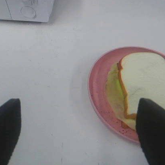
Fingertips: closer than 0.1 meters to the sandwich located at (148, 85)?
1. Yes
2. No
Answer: 2. No
